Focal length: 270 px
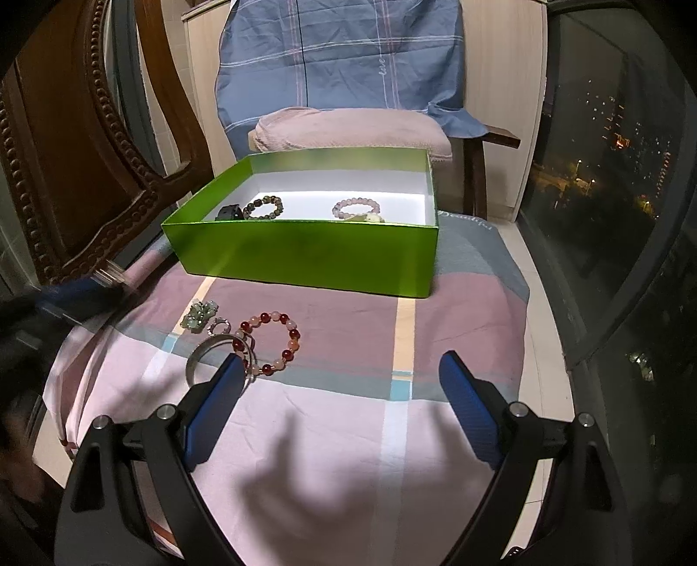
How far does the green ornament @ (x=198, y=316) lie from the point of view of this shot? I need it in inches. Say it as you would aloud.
nine inches
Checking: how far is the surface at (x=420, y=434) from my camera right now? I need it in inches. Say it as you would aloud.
six inches
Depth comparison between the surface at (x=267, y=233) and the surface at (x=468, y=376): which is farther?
the surface at (x=267, y=233)
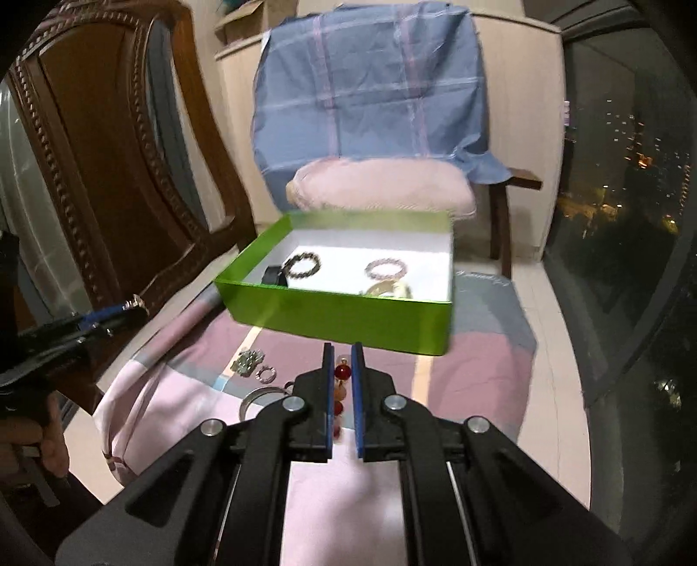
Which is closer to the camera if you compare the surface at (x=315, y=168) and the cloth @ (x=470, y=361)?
the cloth @ (x=470, y=361)
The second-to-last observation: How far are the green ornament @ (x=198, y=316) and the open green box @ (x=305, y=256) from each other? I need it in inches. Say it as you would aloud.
five inches
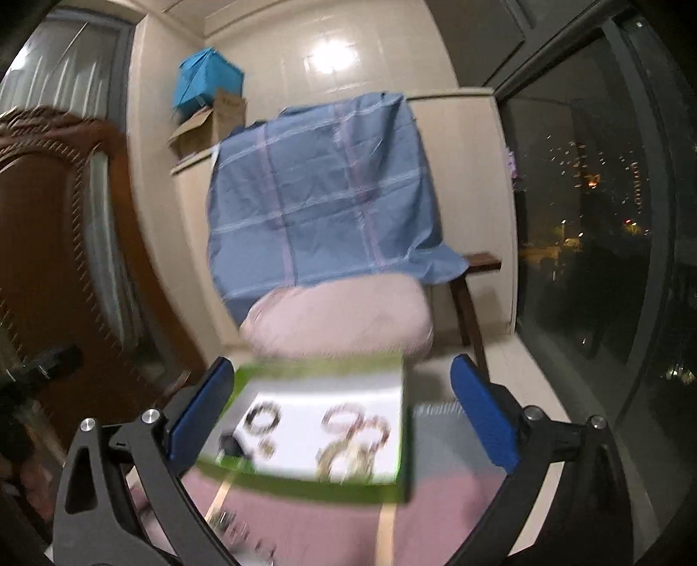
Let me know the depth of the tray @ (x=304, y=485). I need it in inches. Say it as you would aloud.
eight inches
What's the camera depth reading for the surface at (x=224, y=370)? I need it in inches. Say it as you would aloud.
four inches
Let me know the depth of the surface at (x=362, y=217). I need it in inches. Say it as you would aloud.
thirty-nine inches
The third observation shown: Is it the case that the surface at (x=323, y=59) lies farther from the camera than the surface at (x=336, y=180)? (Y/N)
Y
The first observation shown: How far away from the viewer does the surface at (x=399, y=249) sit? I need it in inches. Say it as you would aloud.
eight inches
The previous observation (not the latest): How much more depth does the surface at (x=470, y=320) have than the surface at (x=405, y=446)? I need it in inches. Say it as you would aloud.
eight inches
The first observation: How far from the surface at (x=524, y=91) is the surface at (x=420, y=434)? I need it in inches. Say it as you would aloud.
forty-six inches
